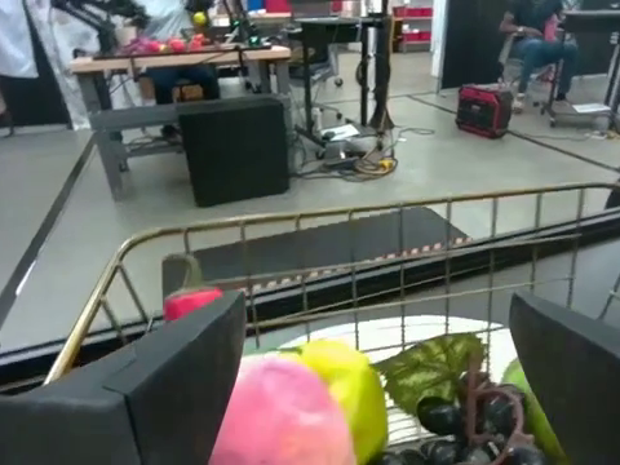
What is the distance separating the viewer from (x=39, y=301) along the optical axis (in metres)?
1.779

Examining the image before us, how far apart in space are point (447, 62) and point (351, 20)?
7.505 feet

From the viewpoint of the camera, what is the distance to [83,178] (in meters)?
2.974

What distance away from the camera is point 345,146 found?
3075 millimetres

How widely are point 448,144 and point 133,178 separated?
2.342 metres

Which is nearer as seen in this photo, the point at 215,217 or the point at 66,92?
the point at 215,217

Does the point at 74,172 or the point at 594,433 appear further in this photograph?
the point at 74,172

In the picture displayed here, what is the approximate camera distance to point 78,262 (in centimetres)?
202.9

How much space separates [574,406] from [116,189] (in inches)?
112.87

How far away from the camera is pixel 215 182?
2438mm

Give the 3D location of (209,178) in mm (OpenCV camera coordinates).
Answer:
(-559, -302, 2416)

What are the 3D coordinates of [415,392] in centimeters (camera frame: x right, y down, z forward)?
(5.1, 7.7, 19.8)

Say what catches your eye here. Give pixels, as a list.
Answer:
- red chili (190, 304)

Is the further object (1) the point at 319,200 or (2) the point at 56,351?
(1) the point at 319,200

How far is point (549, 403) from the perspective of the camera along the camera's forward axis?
0.280ft

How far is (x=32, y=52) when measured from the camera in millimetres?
3763

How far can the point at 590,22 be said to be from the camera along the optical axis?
319.0 cm
